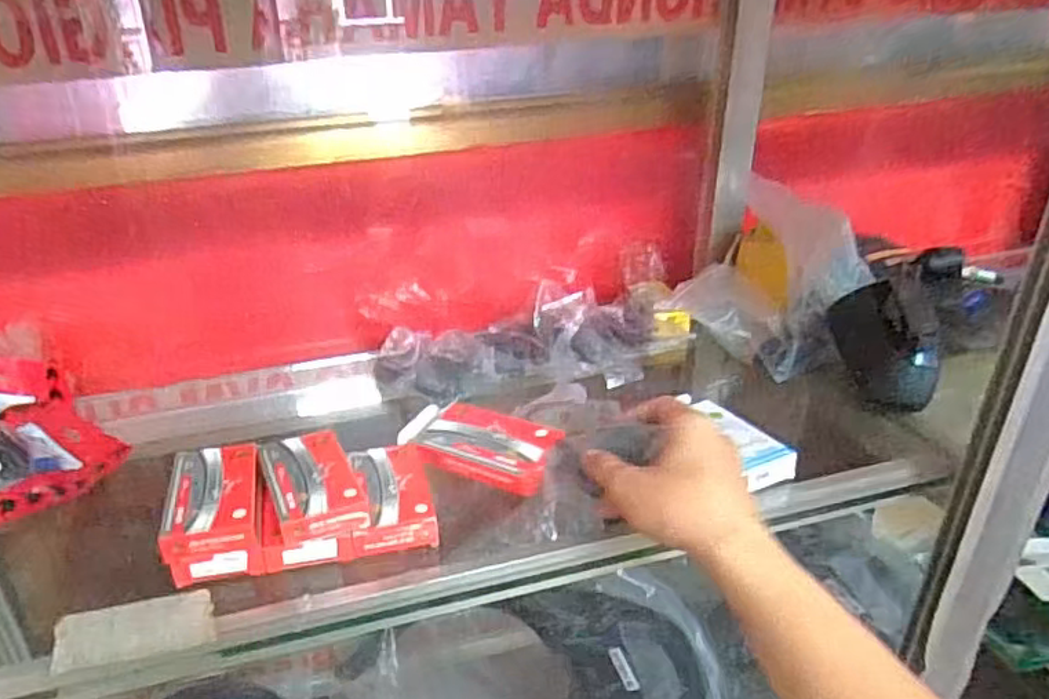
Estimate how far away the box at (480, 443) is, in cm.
58.7
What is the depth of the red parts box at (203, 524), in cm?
52.1
